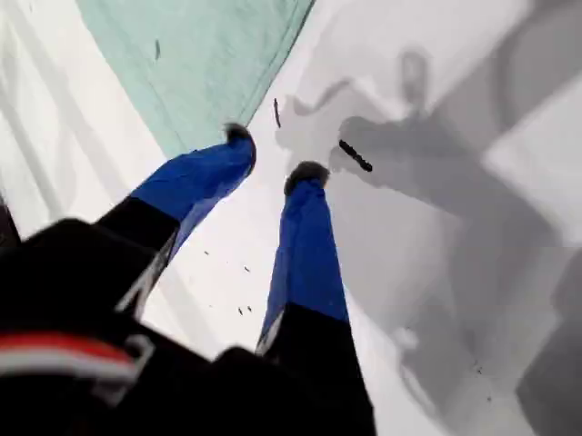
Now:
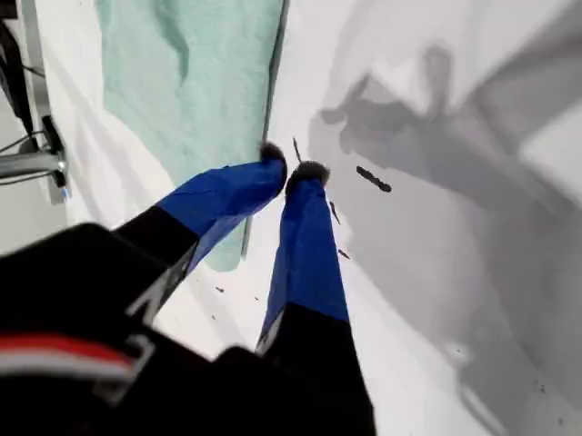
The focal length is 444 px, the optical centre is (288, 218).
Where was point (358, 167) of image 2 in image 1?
[341, 141]
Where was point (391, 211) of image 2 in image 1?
[365, 192]
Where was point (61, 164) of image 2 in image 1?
out of view
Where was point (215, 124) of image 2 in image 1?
[183, 69]
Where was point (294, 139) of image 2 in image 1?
[275, 99]
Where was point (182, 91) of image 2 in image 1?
[144, 23]
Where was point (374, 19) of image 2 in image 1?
out of view
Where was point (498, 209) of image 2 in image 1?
[472, 208]
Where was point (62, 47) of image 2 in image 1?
out of view
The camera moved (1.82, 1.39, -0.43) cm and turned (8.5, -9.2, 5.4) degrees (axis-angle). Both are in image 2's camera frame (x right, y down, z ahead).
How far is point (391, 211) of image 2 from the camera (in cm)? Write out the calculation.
In image 1: (365, 192)
Lens distortion: small
Corrected for the turn = (365, 192) rotated by (-8.5, 9.2, -5.4) degrees = (442, 247)
Shift in x = 442 − 391 = 51 px
Pixels from centre = 442 − 288 = 154 px
Depth = (focal length × move right − pixels from centre × move ahead) / shift = (444 × 1.82 − 154 × (-0.43)) / 51 = (808.08 − (-66.22)) / 51 = 874.3 / 51 = 17.1 cm
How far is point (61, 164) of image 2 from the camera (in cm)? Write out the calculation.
In image 1: out of view, so can't triangulate
Depth ≈ 63.1 cm
